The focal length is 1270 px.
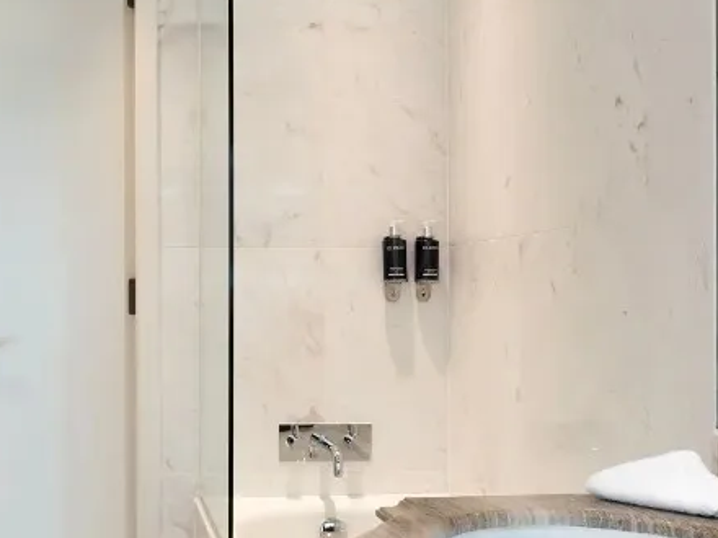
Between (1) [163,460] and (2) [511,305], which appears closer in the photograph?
(2) [511,305]

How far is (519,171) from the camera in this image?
288 centimetres

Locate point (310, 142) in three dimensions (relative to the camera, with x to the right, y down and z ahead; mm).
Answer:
(-133, -353, 3553)

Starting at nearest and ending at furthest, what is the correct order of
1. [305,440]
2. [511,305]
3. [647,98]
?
[647,98] → [511,305] → [305,440]

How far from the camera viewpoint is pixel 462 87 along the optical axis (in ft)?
11.2

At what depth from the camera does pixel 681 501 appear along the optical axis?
1.63 metres

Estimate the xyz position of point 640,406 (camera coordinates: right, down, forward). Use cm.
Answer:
(50, 24, 223)

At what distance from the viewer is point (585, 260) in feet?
8.09

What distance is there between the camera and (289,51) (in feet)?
11.7

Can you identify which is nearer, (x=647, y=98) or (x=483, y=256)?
(x=647, y=98)

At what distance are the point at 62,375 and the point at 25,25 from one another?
1.06m

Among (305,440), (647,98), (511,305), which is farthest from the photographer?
(305,440)

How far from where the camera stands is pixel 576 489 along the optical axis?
253cm

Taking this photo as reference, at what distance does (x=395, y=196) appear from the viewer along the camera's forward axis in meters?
3.57

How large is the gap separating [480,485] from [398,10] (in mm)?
1341

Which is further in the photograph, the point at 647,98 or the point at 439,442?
the point at 439,442

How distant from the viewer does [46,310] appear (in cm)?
379

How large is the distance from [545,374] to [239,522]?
100cm

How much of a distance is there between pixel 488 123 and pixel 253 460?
114cm

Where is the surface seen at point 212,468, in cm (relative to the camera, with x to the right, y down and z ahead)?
(-34, 46, 296)

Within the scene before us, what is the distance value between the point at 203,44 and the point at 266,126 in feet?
1.80

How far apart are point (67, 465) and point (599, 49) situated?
2.10m

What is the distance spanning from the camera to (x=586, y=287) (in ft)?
8.08
